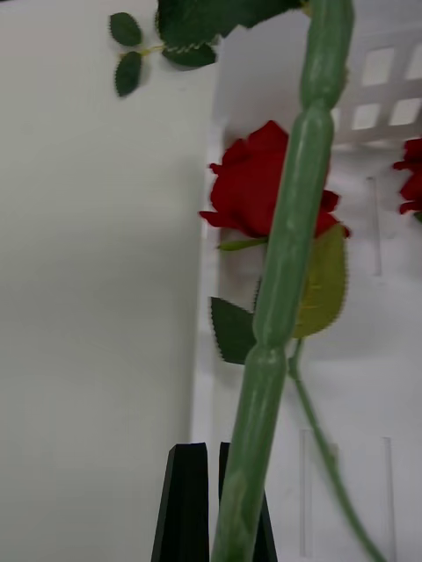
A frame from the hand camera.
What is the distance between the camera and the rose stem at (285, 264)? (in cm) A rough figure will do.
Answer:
6cm
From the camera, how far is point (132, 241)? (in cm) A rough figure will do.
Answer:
30cm
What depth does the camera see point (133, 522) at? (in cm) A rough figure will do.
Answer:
24cm
